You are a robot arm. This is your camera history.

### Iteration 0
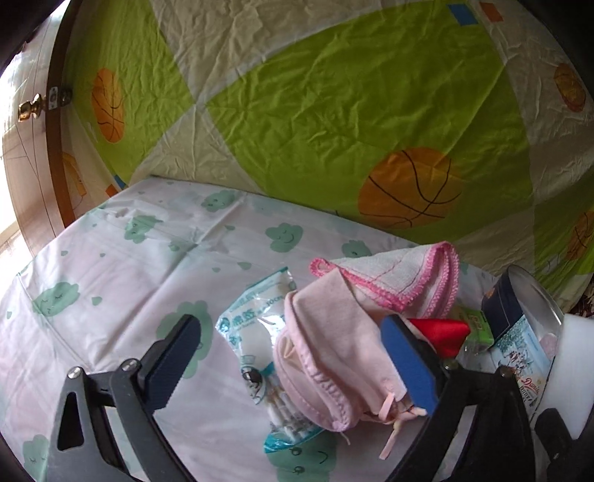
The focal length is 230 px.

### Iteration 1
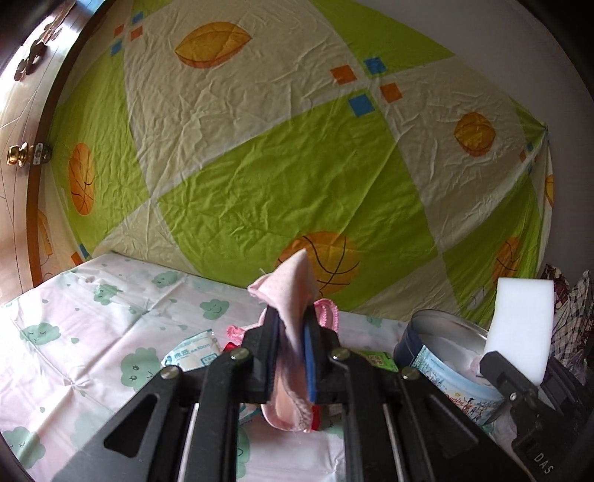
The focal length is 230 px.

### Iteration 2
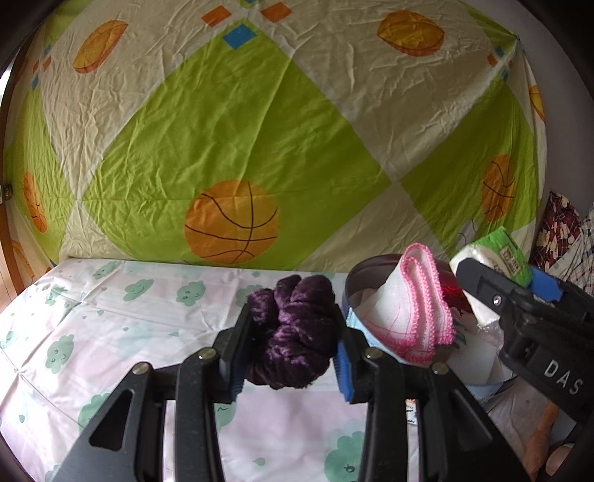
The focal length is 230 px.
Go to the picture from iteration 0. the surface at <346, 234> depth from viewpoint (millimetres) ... 319
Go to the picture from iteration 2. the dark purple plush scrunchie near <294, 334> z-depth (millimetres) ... 91
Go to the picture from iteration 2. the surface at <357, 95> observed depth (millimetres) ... 252
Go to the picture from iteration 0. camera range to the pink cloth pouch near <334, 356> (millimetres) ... 110
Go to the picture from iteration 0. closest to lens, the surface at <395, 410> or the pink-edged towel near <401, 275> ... surface at <395, 410>
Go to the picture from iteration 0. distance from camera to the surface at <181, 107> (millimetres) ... 250
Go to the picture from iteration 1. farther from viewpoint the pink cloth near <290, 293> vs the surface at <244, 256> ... surface at <244, 256>
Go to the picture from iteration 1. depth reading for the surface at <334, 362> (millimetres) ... 74
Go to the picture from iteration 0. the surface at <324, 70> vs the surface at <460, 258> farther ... surface at <460, 258>
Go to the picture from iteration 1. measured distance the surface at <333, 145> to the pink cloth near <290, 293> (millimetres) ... 301
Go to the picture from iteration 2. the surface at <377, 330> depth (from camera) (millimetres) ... 205
